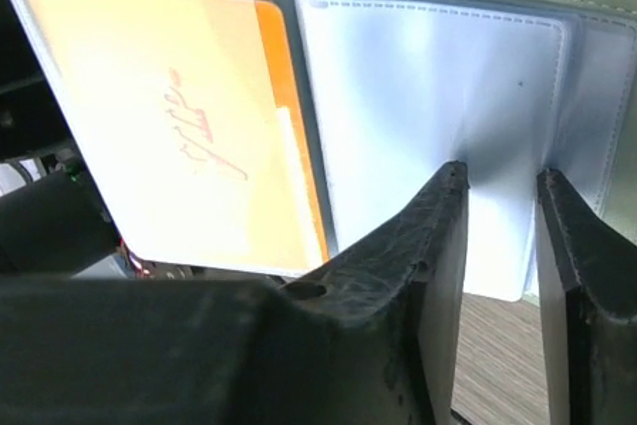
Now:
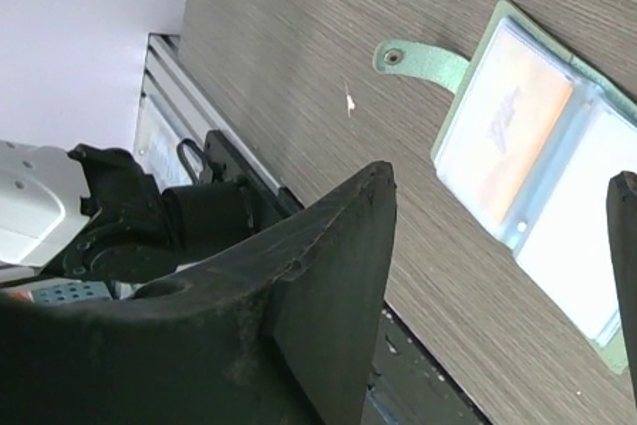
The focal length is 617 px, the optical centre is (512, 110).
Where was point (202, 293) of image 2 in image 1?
on the gripper
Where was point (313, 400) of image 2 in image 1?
on the gripper
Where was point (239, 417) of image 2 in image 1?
on the gripper
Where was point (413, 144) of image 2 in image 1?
hidden
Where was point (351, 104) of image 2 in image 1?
hidden
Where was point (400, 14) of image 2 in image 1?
out of view
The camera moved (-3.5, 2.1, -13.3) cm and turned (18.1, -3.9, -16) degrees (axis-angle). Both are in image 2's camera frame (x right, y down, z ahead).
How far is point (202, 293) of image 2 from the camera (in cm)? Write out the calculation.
Match in image 1: it moves with the camera, so can't triangulate
Depth ≈ 7.1 cm
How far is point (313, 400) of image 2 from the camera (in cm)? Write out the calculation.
Match in image 1: it moves with the camera, so can't triangulate
Depth ≈ 8.8 cm
